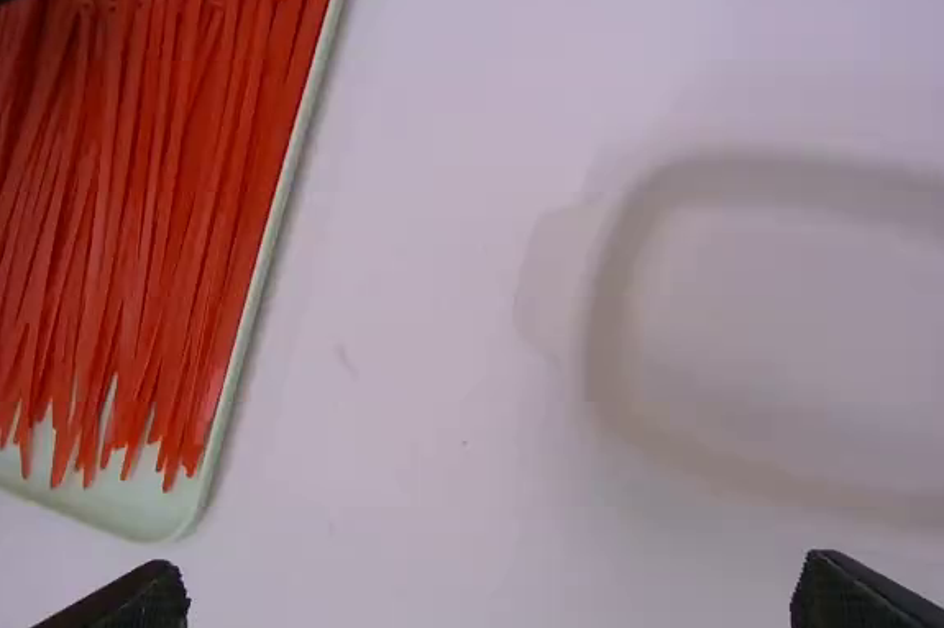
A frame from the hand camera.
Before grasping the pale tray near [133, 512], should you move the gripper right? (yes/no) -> no
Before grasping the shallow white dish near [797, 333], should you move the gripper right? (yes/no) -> yes
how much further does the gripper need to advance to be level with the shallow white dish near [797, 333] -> 18.2 centimetres
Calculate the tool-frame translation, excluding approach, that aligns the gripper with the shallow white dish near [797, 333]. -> 13.1 centimetres to the right, 3.8 centimetres down
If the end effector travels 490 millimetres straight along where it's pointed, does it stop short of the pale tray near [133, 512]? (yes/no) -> no
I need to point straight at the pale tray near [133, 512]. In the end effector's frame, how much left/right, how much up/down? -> 19.0 centimetres to the left, 15.0 centimetres down
